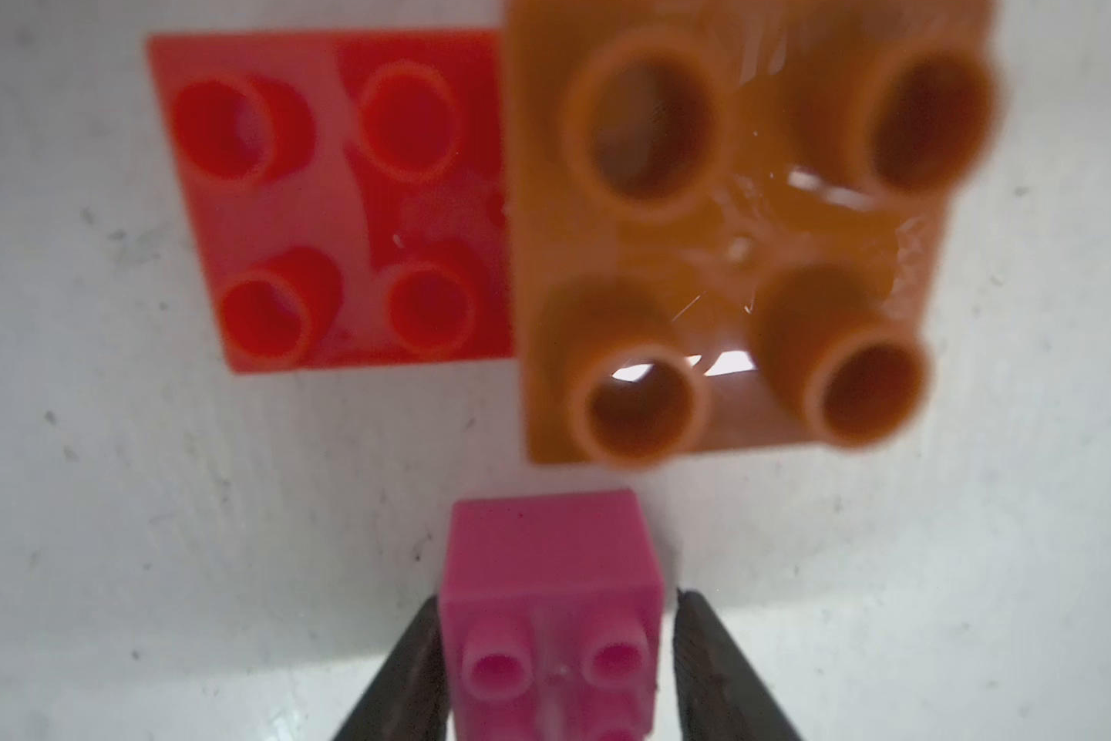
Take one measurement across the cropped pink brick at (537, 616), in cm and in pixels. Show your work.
Actual span ~ 3.4 cm
Edges: (440, 616), (660, 616)
Span in the image = 660 - 440 = 220 px
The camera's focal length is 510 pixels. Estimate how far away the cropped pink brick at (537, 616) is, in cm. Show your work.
Depth = focal length * actual span / span in the image = 510 * 3.4 / 220 = 7.9 cm
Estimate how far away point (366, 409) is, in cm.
8.3
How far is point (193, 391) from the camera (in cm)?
7.9
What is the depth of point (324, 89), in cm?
5.8
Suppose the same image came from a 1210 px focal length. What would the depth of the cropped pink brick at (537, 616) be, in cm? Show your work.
Depth = focal length * actual span / span in the image = 1210 * 3.4 / 220 = 18.7 cm
